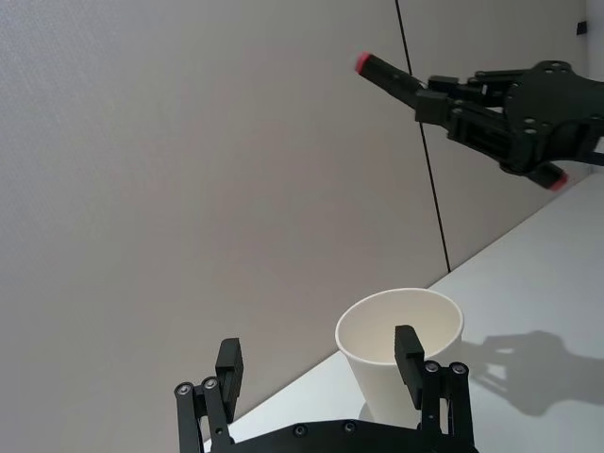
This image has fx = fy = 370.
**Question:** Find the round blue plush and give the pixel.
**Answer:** I can't spot any round blue plush.

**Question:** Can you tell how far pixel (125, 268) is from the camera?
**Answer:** approximately 30.5 centimeters

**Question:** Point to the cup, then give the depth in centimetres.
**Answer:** (377, 330), 30.0 centimeters

